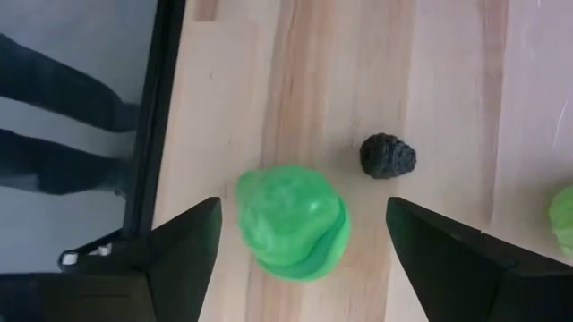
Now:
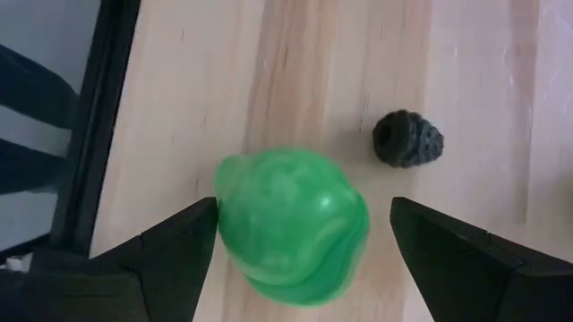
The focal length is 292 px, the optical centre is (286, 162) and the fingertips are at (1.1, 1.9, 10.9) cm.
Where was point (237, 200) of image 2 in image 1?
[250, 204]
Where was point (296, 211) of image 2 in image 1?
[292, 213]
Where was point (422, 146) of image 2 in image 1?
[394, 163]
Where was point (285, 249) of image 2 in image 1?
[284, 240]
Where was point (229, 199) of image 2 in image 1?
[245, 202]
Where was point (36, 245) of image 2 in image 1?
[112, 237]
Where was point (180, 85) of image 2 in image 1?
[211, 112]
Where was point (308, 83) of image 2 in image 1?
[309, 109]
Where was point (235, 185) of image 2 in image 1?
[249, 193]
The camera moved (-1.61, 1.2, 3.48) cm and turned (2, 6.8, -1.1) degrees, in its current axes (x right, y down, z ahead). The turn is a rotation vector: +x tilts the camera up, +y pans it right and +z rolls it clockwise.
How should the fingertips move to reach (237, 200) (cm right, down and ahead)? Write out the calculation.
Match in image 1: (250, 204)
Lens distortion: small
Corrected for the turn = (250, 204) rotated by (-2, -6.8, 1.1) degrees = (213, 214)
Shift in x = 213 − 237 = -24 px
Pixels from centre = 213 − 286 = -73 px
Depth = (focal length × move right − pixels from centre × move ahead) / shift = (292 × (-1.61) − (-73) × 3.48) / (-24) = (-470.12 − (-254.04)) / (-24) = -216.08 / (-24) = 9.0 cm
Right of the camera = (x − centre x) × depth / focal length = (237 − 286) × 9.0 / 292 = -1.5 cm
Down from the camera = (y − centre y) × depth / focal length = (200 − 162) × 9.0 / 292 = 1.2 cm
From the fingertips = (right, down, depth) − fingertips = (-1.5, 1.2, 9.0) − (1.1, 1.9, 10.9) = (-2.6, -0.7, -1.9) cm
Between the fingers? maybe
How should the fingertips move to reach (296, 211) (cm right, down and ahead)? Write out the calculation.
Match in image 1: (292, 213)
Lens distortion: small
Corrected for the turn = (292, 213) rotated by (-2, -6.8, 1.1) degrees = (256, 224)
Shift in x = 256 − 296 = -40 px
Pixels from centre = 256 − 286 = -30 px
Depth = (focal length × move right − pixels from centre × move ahead) / shift = (292 × (-1.61) − (-30) × 3.48) / (-40) = (-470.12 − (-104.4)) / (-40) = -365.72 / (-40) = 9.1 cm
Right of the camera = (x − centre x) × depth / focal length = (296 − 286) × 9.1 / 292 = 0.3 cm
Down from the camera = (y − centre y) × depth / focal length = (211 − 162) × 9.1 / 292 = 1.5 cm
From the fingertips = (right, down, depth) − fingertips = (0.3, 1.5, 9.1) − (1.1, 1.9, 10.9) = (-0.8, -0.4, -1.8) cm
Between the fingers? yes
